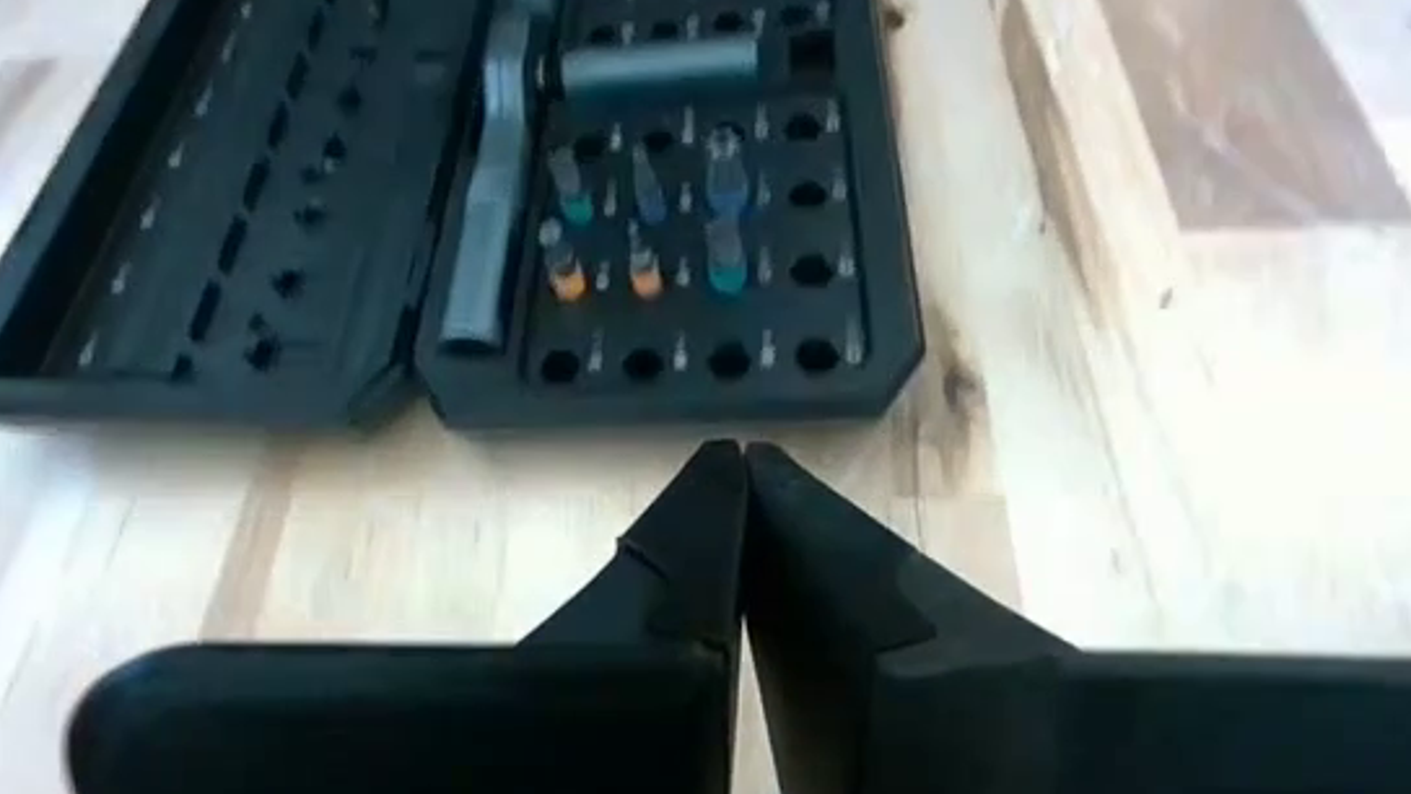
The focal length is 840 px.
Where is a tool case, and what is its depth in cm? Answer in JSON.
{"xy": [411, 55], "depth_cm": 21.0}
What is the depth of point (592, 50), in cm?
19.0
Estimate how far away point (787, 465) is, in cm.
9.6
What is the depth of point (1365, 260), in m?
0.164
